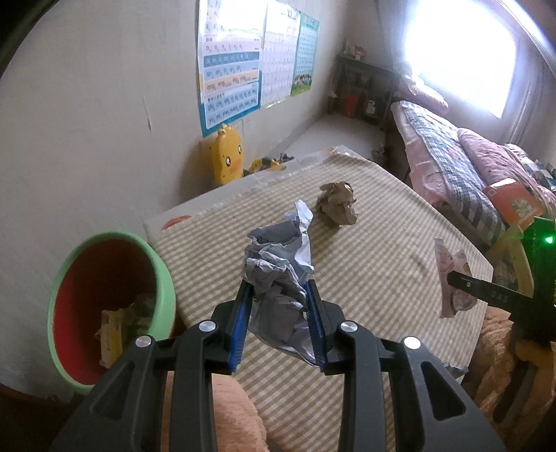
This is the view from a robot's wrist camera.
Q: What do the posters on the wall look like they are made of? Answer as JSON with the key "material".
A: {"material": "paper, or a thin printed sheet"}
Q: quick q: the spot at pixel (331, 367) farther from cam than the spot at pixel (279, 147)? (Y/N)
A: N
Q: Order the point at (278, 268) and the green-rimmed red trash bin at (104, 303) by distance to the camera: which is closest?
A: That would be the point at (278, 268).
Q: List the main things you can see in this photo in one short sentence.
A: I can see a round bin, crumpled items, a yellow object, wall posters, a bed with patterned bedding, a bright window and dark gripper parts on a pale wood-look floor.
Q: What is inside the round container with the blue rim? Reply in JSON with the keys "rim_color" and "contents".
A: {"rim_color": "green, not blue", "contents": "a few pale, crumpled-looking items"}
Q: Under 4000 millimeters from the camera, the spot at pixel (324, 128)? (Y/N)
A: Y
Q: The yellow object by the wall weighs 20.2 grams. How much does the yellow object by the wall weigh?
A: The yellow object by the wall weighs 20.2 grams.
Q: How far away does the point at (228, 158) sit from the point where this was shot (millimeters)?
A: Its depth is about 682 millimeters.
